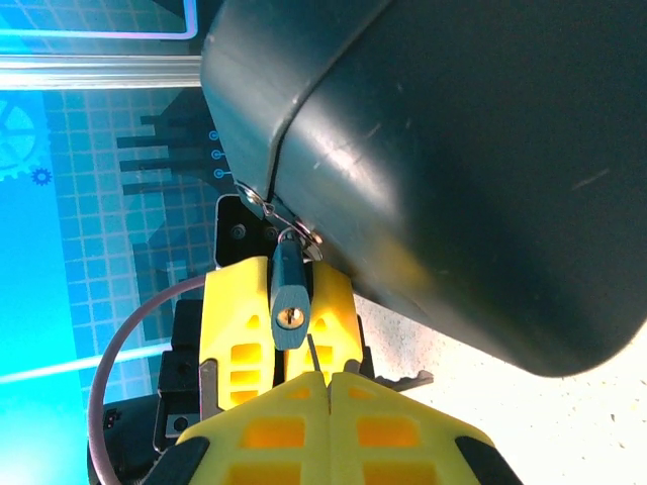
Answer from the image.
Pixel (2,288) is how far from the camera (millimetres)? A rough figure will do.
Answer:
643 mm
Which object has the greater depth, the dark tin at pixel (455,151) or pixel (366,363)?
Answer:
pixel (366,363)
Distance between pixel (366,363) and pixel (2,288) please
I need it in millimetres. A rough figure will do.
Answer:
710 mm
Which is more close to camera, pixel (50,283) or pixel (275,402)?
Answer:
pixel (275,402)
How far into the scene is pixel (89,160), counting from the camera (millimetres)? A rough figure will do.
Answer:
692 mm
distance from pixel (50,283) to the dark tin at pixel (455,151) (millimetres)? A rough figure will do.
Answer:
781 mm
